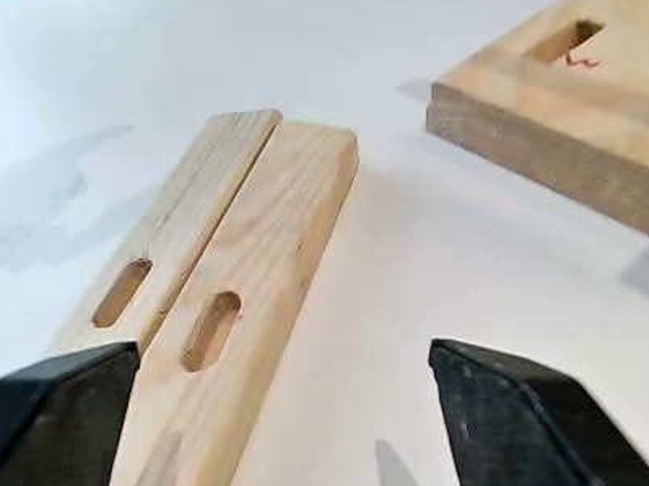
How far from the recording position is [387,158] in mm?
229

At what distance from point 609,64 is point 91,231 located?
0.222 m

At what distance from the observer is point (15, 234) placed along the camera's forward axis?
23.4cm

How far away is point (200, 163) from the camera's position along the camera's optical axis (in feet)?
0.695

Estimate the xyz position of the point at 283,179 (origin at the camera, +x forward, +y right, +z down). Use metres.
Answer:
(0.196, -0.016, -0.024)

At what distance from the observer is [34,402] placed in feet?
0.204

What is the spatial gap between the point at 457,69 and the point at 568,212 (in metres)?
0.077

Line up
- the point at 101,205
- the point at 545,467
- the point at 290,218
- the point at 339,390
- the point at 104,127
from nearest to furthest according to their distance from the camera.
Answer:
1. the point at 545,467
2. the point at 339,390
3. the point at 290,218
4. the point at 101,205
5. the point at 104,127

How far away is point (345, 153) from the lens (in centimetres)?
20.5

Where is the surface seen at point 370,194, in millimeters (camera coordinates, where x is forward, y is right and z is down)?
(215, 19, -20)

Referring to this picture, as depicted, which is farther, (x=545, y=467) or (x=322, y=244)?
(x=322, y=244)

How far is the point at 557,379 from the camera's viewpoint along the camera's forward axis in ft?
0.240

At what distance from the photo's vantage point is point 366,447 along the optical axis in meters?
0.137

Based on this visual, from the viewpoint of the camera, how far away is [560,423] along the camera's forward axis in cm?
6.4

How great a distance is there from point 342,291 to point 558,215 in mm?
81

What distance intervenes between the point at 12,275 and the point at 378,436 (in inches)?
7.03

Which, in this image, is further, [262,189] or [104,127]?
[104,127]

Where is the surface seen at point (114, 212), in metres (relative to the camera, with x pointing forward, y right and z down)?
(0.235, -0.101, -0.015)

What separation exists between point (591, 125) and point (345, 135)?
8.5 cm

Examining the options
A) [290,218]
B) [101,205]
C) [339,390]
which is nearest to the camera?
[339,390]

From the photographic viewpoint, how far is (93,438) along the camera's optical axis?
7.6 centimetres

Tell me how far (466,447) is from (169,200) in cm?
15.2

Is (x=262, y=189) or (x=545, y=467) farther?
(x=262, y=189)
